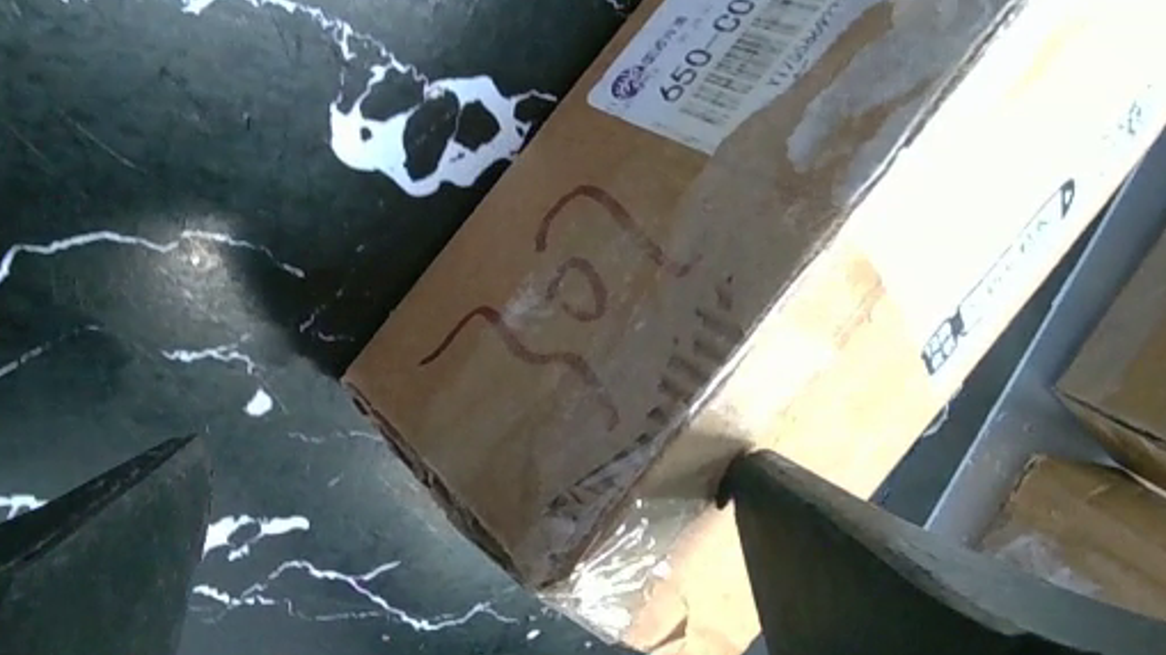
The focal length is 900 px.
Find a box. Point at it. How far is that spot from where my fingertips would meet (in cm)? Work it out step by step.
Where the fingertips would meet: at (475, 465), depth ≈ 14.9 cm
Box: at (908, 60), depth ≈ 13.8 cm
Forward = object depth - fingertip depth = 13.8 - 14.9 = -1.1 cm
Right of the fingertips ≈ 6.7 cm
Down from the fingertips ≈ -6.4 cm
Total distance = √(forward² + right² + down²) = √((-1.1)² + 6.7² + (-6.4)²) = 9.3 cm
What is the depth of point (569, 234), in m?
0.160
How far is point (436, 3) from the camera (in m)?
0.161
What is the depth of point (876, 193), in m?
0.133
